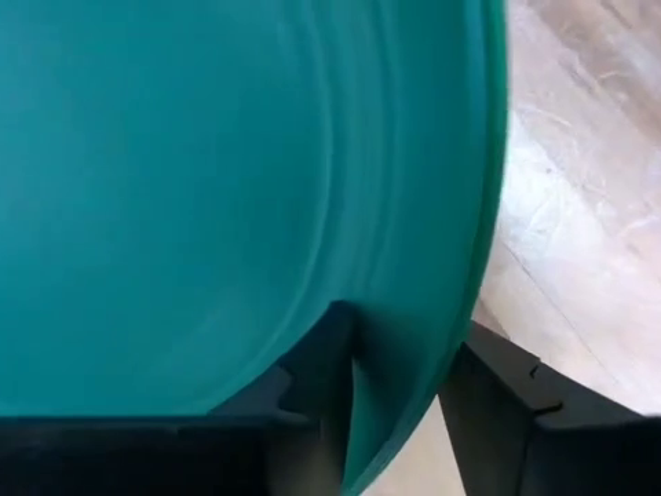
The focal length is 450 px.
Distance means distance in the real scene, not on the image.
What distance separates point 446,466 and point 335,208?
0.105 metres

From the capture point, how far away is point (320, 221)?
120 mm

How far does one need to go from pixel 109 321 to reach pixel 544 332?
143 mm

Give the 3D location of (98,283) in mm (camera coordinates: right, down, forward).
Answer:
(-74, 11, 146)

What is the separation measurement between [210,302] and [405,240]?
68 millimetres

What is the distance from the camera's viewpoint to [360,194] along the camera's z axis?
4.32 inches

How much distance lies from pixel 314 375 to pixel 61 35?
0.132 meters

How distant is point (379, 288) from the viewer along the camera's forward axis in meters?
0.101

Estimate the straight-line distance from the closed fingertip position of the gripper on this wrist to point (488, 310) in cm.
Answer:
5.7

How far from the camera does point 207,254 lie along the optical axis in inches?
5.29

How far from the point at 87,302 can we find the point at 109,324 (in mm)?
11

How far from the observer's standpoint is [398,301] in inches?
3.79

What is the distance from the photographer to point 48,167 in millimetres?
144

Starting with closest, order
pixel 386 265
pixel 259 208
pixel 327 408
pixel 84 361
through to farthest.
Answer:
pixel 327 408 < pixel 386 265 < pixel 259 208 < pixel 84 361

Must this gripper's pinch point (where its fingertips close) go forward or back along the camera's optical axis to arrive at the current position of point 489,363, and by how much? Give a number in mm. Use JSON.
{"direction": "back", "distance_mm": 36}

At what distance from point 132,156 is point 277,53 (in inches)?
2.17

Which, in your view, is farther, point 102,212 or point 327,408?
point 102,212

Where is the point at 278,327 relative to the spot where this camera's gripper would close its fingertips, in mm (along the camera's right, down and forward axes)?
(-31, 3, 20)

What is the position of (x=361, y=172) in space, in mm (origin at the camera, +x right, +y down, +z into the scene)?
(8, -18, 109)

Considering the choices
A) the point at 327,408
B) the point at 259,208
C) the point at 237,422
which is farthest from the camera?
the point at 259,208

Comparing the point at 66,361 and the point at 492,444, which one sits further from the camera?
the point at 66,361

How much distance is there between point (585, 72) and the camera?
139mm

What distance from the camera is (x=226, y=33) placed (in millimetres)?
119

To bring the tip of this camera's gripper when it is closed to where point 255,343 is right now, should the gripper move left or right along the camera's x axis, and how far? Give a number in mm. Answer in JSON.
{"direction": "left", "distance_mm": 38}

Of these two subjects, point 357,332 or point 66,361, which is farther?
point 66,361

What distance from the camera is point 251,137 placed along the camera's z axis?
0.406ft

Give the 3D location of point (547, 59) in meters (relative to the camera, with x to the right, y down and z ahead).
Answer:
(0.072, -0.062, 0.143)
